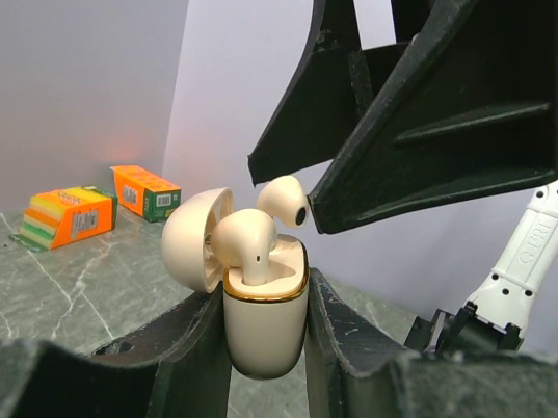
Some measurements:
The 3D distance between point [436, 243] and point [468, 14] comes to 68.6 centimetres.
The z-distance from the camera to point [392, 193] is 13.1 centimetres.
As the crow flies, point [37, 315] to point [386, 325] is 51.5 centimetres.
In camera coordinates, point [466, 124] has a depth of 12.5 centimetres.
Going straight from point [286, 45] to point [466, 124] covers 75.4 centimetres.
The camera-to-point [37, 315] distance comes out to 50.5 centimetres.
